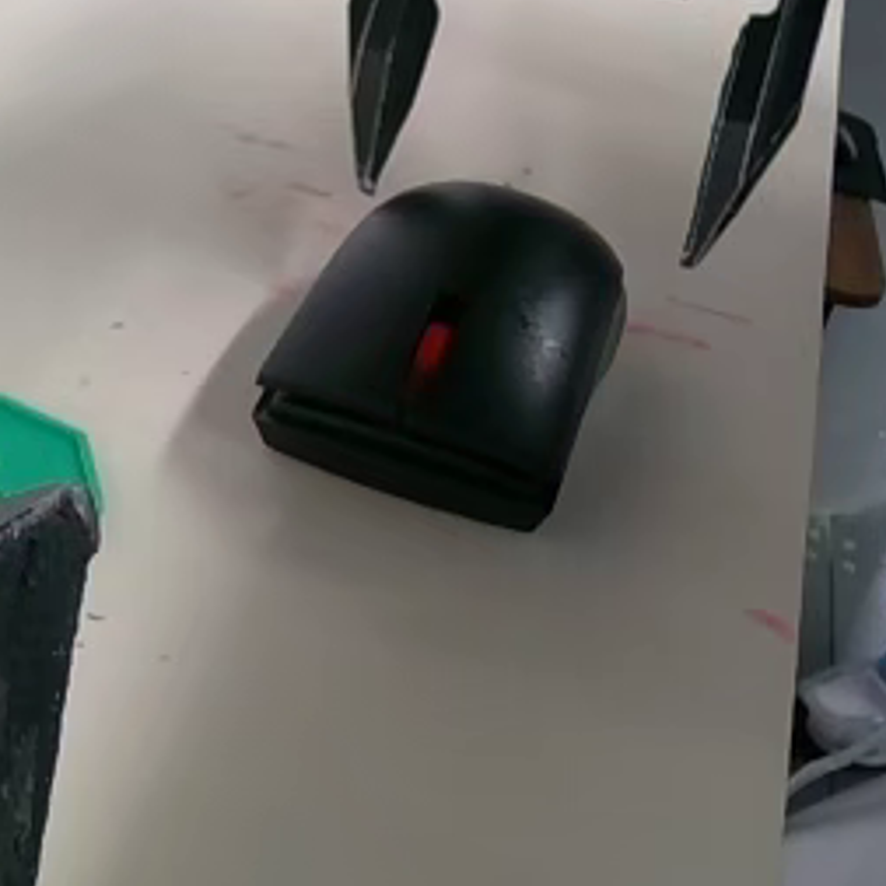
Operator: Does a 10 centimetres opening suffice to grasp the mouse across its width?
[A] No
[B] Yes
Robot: [B]
